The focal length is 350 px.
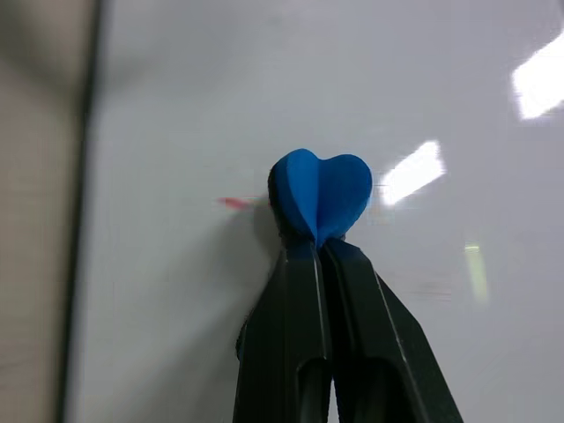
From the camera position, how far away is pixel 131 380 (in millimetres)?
99

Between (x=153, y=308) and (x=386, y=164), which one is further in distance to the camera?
(x=386, y=164)

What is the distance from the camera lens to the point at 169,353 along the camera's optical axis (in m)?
0.10

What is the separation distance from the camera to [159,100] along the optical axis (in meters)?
0.13

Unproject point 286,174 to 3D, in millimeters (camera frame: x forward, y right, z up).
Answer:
(100, 3, 10)

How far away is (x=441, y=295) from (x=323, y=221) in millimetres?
51

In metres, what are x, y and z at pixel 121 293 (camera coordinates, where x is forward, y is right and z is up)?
(0.106, -0.048, -0.025)

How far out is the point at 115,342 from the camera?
10.2 centimetres

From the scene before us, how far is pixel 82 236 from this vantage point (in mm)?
112

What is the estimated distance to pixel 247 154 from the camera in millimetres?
125

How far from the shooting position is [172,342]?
10.2 cm

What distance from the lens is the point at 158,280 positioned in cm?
10.8

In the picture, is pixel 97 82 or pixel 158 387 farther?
pixel 97 82

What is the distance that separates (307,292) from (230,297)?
0.05 meters

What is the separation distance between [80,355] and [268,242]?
0.07 meters

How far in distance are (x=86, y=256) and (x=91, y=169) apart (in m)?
0.03

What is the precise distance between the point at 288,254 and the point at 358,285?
0.060ft

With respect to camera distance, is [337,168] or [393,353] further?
[337,168]

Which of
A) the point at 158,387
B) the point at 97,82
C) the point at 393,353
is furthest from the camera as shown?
the point at 97,82

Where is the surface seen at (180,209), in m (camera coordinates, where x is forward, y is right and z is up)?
(0.116, -0.032, 0.001)

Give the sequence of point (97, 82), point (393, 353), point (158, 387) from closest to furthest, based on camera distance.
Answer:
point (393, 353)
point (158, 387)
point (97, 82)

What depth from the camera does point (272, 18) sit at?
147 mm

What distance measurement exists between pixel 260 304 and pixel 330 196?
0.05 metres
